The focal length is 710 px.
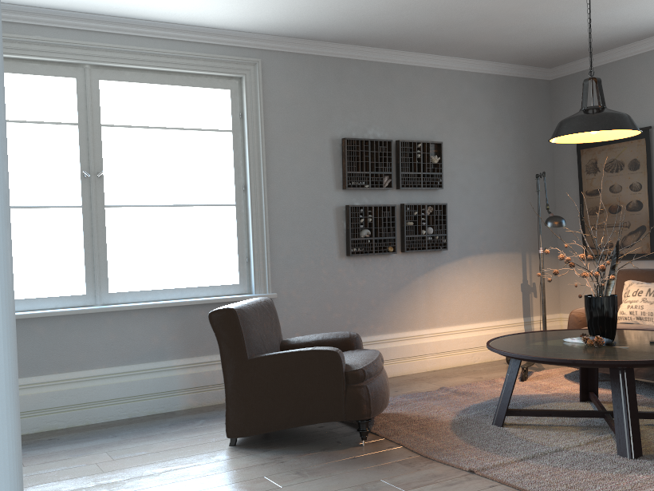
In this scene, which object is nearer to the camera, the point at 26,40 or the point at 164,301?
the point at 26,40

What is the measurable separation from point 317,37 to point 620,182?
9.82 feet

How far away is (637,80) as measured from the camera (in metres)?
6.19

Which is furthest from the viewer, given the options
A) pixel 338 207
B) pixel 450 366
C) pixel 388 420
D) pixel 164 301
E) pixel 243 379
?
pixel 450 366

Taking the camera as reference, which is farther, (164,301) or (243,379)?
(164,301)

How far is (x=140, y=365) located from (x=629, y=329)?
327cm

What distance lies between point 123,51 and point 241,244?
1606mm

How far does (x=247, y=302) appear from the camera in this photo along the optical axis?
425 cm

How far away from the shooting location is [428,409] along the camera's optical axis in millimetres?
4571

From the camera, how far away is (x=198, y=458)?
3.79 meters

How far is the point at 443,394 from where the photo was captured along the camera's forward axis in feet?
16.4

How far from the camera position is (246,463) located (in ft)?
12.0

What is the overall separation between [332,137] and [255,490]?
3.22 metres

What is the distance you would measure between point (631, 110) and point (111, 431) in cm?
501

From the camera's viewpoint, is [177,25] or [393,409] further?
[177,25]

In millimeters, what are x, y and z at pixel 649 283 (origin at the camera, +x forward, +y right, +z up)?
(5339, 2416, -287)

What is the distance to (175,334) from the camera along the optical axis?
16.5ft

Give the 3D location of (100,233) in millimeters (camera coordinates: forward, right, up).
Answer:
(4826, -1551, 82)

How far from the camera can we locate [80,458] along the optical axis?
3880mm

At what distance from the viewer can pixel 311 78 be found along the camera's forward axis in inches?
223

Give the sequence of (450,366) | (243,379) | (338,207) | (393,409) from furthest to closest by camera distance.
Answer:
(450,366)
(338,207)
(393,409)
(243,379)

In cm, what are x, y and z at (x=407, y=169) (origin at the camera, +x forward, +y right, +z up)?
(603, 68, 64)

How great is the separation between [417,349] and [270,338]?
206 cm
